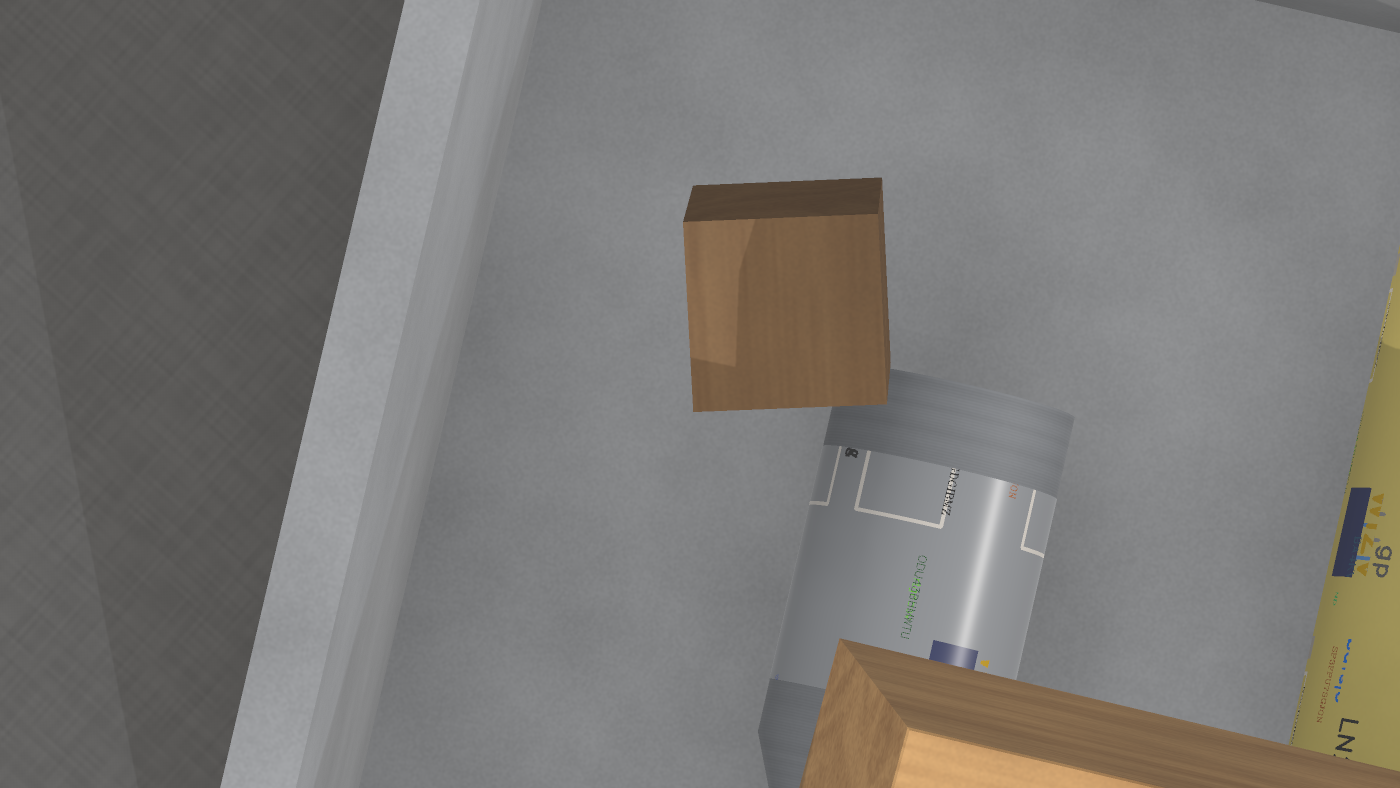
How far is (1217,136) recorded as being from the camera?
111.6 centimetres

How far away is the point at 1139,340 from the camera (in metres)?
1.113

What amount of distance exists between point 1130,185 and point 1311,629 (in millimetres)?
88

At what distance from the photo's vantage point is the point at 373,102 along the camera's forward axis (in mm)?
1119

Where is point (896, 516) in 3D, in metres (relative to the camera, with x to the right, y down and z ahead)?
(0.035, 0.022, 1.069)

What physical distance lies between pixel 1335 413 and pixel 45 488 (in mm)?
237

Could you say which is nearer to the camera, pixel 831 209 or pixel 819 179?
pixel 831 209

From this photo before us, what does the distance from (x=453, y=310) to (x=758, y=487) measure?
0.078 metres

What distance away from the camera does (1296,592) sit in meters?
1.110

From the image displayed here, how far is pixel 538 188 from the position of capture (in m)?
1.115

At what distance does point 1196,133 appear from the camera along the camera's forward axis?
1116mm

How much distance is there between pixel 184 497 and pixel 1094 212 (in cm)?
17.5

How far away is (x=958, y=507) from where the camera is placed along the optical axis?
106.8cm

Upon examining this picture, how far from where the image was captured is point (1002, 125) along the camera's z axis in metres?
1.116

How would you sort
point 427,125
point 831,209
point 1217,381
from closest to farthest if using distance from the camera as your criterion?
point 427,125 → point 831,209 → point 1217,381

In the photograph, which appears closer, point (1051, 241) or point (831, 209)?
point (831, 209)

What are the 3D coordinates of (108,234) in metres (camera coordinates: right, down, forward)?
(-0.109, -0.029, 1.118)

